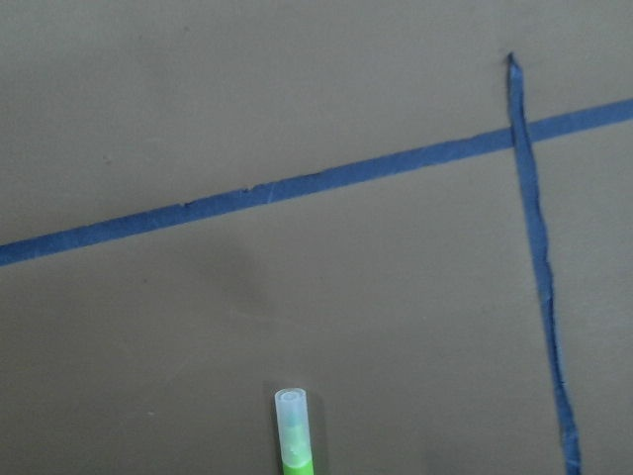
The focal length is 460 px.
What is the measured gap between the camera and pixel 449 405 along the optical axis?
9.67 inches

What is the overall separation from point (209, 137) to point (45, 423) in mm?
172

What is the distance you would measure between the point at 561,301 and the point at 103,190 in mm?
237

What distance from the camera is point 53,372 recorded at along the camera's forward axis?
0.235 metres

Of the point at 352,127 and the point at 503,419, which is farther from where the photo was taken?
the point at 503,419

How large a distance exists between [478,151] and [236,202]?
0.121m

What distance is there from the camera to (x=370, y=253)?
9.12 inches

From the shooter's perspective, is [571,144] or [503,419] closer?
[571,144]

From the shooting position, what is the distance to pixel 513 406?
9.73 inches

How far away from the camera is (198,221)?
8.89 inches

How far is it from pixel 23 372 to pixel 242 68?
0.620ft

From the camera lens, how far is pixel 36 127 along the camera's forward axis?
21.6cm

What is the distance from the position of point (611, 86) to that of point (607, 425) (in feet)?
0.589

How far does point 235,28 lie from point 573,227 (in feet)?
0.631

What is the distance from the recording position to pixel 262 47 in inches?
8.46

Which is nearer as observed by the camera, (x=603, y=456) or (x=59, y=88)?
(x=59, y=88)

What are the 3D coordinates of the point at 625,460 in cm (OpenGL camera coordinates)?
(17.2, -12.3, -25.5)

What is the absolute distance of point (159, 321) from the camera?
233mm

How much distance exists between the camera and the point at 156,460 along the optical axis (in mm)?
245

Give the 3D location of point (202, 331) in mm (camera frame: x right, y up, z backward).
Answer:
(-58, -46, -235)

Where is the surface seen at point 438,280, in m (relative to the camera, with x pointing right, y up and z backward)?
(0.062, -0.021, -0.235)
